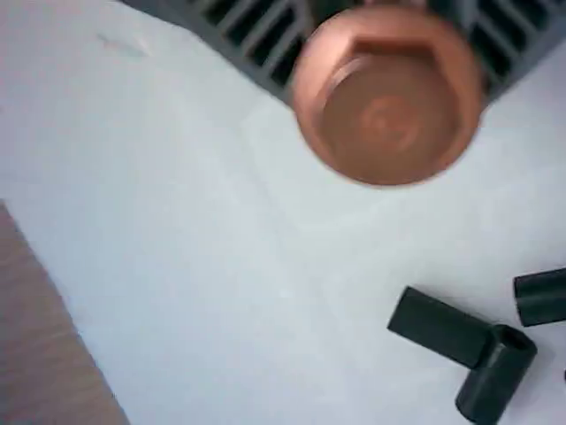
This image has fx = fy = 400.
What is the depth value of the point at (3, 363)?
Approx. 8.7 inches
